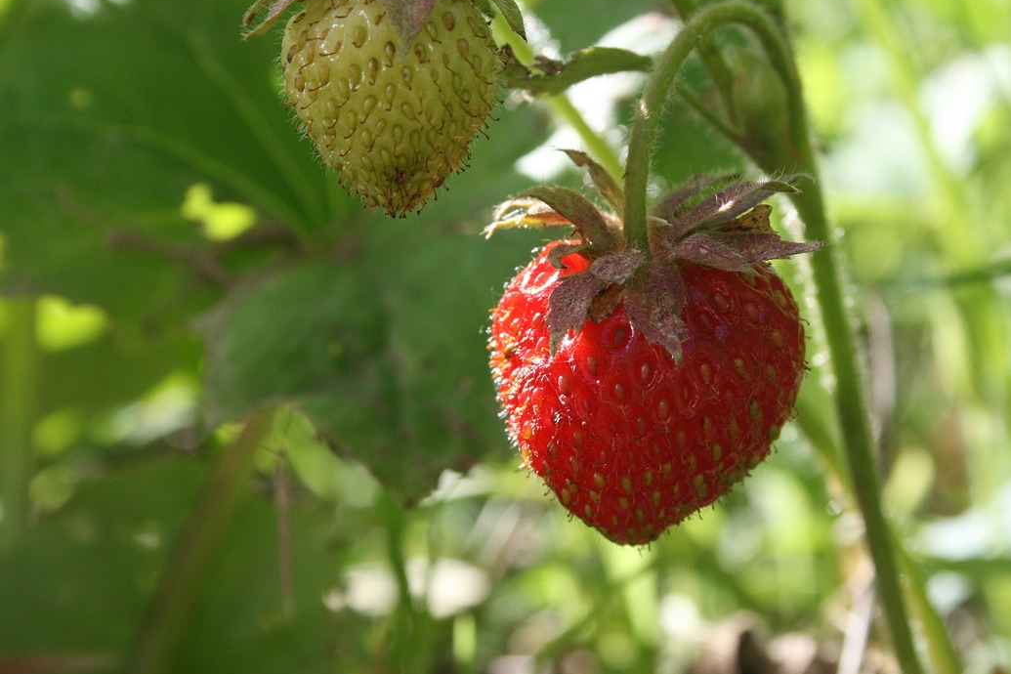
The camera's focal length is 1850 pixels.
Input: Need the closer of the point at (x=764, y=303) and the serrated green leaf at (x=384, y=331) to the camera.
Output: the point at (x=764, y=303)
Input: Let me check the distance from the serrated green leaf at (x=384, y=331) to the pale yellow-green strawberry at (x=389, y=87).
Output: 2.0 in
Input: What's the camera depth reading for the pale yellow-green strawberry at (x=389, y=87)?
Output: 4.0 in
